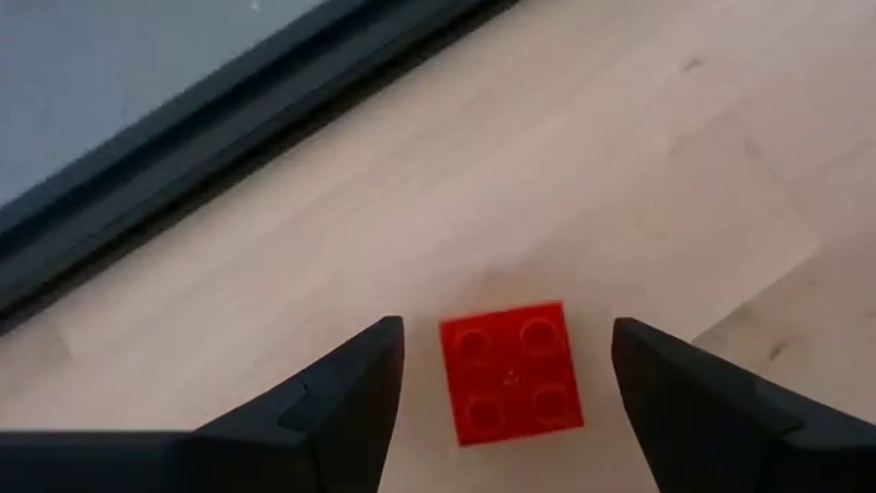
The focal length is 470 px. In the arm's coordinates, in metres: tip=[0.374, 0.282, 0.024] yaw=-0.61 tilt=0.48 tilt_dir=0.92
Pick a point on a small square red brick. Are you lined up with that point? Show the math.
Small square red brick: pixel (512, 374)
Spot straight below the gripper: (507, 345)
Offset right in the picture ≈ 0.002 m
Offset up in the picture ≈ -0.007 m
Picture right, in the arm's axes = (cos(yaw), sin(yaw)) = (cos(-0.61), sin(-0.61)) = (0.820, -0.573)
Picture up, in the arm's axes = (-sin(yaw), cos(yaw)) = (0.573, 0.820)
Move = offset right * picture right + offset up * picture up = 0.002 * (0.820, -0.573) + (-0.007) * (0.573, 0.820) = (-0.002, -0.007) m
Target = tip + move = (0.374, 0.282) + (-0.002, -0.007) = (0.372, 0.275) m
Length of the move = sqrt((-0.002)^2 + (-0.007)^2) = 0.007 m
Lined up (within 0.02 m)? 0.007 < 0.02, so yes
